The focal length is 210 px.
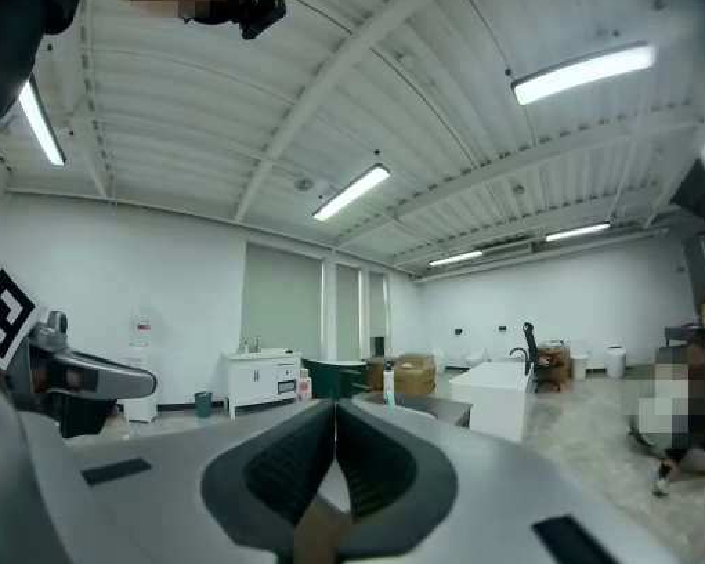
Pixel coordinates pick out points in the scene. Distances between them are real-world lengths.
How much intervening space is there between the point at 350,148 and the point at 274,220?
1784 mm

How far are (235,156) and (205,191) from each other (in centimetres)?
83.4

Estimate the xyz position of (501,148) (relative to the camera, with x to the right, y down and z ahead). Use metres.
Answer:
(1.549, -1.411, 1.762)

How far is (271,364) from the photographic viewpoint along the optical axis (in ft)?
7.949

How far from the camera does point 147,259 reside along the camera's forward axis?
2.037 metres

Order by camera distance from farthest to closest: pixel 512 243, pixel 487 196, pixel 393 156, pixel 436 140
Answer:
pixel 512 243 → pixel 487 196 → pixel 393 156 → pixel 436 140

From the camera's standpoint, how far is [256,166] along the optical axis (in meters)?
2.040

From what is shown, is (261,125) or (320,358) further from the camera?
(320,358)

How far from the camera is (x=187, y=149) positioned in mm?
1598

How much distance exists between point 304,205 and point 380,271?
272.0 cm

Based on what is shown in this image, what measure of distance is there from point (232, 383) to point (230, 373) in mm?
123

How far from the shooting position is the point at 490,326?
4.257 meters

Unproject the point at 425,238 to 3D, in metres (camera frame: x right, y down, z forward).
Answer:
(1.301, -0.790, 3.658)

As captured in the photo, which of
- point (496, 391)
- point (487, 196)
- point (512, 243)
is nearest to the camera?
point (496, 391)

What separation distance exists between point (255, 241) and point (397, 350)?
3.885 metres

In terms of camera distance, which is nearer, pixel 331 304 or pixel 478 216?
pixel 478 216

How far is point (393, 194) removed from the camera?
2698 millimetres

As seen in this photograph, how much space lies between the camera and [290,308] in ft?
11.198

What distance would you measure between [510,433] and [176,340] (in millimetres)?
3779

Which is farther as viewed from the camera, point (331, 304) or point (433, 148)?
point (331, 304)

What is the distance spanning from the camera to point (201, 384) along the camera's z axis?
2139 mm

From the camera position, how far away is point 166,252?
222.4cm

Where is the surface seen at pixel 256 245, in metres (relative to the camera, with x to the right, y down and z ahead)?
(-1.549, -0.615, 3.185)
